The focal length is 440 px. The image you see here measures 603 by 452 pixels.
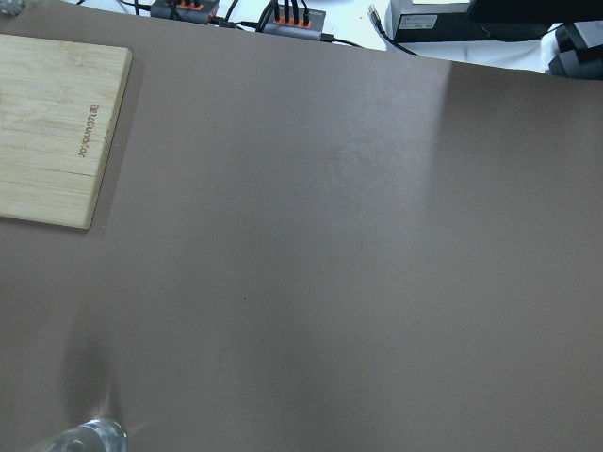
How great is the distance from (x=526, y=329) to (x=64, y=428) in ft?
1.750

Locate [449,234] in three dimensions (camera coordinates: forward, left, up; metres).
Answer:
(0.515, -0.174, -0.011)

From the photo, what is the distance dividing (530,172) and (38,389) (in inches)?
24.93

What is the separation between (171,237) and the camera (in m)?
0.528

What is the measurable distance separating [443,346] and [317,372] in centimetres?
14.4

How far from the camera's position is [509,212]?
51.7 cm

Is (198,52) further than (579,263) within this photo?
Yes

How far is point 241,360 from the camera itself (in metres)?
0.497

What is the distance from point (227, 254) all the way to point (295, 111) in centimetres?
19.9

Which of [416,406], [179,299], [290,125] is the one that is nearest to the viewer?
[416,406]

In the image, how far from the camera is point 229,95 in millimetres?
561

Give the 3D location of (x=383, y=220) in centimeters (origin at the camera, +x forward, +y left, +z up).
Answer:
(52.1, -9.7, 0.5)

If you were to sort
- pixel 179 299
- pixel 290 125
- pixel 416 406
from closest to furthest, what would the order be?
pixel 416 406
pixel 179 299
pixel 290 125

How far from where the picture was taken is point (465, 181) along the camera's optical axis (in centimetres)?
52.7

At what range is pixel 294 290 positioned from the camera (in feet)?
1.673

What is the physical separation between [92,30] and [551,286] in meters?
0.663

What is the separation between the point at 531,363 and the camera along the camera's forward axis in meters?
0.484

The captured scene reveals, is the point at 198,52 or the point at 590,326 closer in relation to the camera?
the point at 590,326

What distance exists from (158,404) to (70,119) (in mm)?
364

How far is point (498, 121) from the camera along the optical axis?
53.9cm

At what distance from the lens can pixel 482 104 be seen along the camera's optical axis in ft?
1.785

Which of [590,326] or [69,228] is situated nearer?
[590,326]

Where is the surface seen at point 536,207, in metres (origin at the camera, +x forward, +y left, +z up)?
(0.517, -0.278, 0.020)
